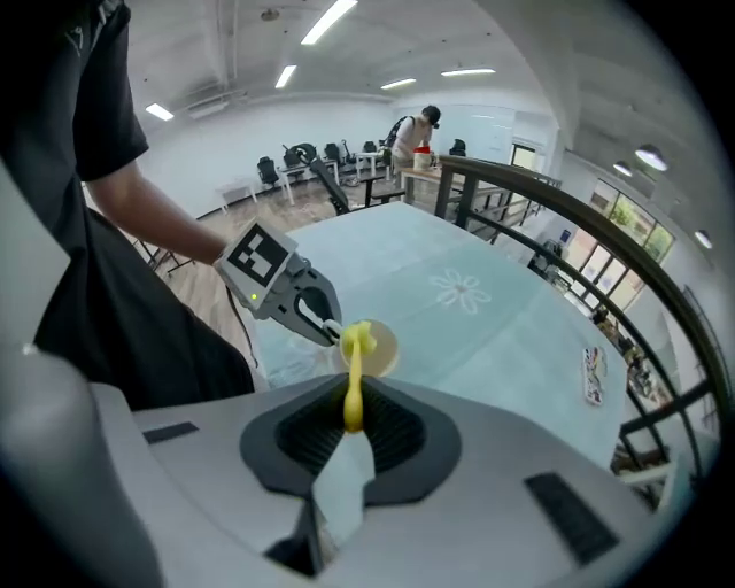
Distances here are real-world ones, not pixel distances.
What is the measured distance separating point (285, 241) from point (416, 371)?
28.9 cm

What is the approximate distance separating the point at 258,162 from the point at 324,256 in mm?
4995

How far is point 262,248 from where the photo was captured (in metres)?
0.172

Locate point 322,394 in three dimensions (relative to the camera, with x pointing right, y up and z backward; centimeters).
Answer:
(-1.8, -5.2, -7.9)

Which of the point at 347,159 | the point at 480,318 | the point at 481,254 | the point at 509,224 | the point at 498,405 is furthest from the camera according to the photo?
the point at 347,159

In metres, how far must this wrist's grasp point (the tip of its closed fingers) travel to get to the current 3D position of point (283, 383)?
0.240

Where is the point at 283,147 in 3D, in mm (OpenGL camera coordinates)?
(-1965, 3830, -3588)

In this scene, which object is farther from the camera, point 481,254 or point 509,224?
point 509,224

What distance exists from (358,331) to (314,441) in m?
0.102

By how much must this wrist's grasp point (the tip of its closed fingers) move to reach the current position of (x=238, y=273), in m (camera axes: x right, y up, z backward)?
(-0.113, 0.071, -0.048)

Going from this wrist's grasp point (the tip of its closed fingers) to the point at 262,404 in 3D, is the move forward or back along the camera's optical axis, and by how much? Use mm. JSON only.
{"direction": "back", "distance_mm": 47}

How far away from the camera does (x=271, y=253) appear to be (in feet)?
0.592

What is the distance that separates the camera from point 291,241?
0.198 metres

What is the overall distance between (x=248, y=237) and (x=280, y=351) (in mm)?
243

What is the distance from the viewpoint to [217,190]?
10.804 feet

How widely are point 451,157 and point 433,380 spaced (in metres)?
0.884

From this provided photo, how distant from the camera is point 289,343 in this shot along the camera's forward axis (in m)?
0.333

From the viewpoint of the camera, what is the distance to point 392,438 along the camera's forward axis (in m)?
0.062

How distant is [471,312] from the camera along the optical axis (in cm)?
35.3

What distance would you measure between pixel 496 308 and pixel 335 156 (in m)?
5.598

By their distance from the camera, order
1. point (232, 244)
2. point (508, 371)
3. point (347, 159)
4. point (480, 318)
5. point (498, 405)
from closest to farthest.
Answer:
1. point (232, 244)
2. point (498, 405)
3. point (508, 371)
4. point (480, 318)
5. point (347, 159)

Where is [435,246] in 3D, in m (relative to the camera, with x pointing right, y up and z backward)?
(0.262, 0.152, -0.539)

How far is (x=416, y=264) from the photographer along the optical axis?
1.568ft

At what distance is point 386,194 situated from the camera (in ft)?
3.548

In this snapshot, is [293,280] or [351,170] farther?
[351,170]

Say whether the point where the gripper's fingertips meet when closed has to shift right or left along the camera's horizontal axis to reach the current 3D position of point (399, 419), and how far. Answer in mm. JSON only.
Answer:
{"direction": "right", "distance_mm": 24}

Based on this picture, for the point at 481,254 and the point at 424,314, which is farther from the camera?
the point at 481,254
